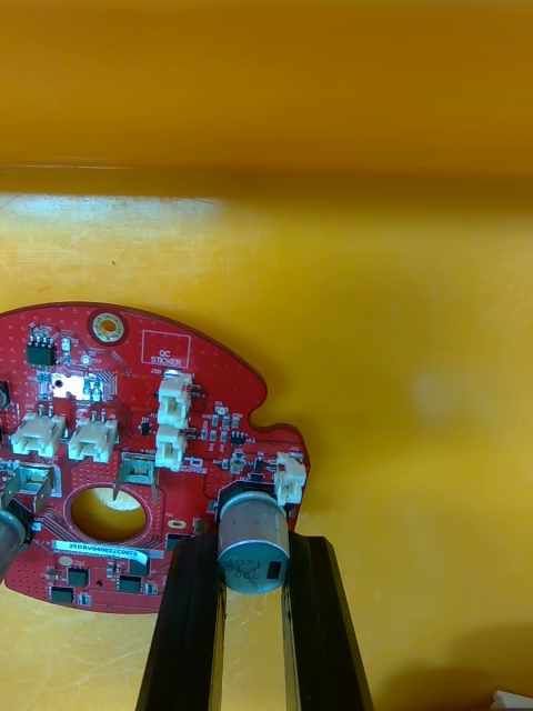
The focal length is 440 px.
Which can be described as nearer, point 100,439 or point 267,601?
point 100,439

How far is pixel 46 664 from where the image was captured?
0.130m

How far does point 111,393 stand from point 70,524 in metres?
0.038

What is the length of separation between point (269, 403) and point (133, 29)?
0.280 feet

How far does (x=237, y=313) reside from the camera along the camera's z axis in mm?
102

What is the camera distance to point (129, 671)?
5.16 inches

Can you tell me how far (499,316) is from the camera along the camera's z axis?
0.339ft

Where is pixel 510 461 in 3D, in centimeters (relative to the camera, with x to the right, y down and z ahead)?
(6.7, 3.1, 11.4)

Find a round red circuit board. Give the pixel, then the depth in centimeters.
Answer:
[122,446], 10.4 centimeters

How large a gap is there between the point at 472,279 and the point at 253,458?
0.067m

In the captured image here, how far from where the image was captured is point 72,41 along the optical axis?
0.087 metres

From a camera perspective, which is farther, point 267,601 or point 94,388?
point 267,601

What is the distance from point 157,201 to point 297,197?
3.1 cm

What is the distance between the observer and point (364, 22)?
87mm

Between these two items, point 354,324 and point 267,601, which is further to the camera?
point 267,601

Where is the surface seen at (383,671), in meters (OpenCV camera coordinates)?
(0.039, 0.101, 0.133)

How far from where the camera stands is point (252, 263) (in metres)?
0.099

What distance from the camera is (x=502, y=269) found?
0.329 ft
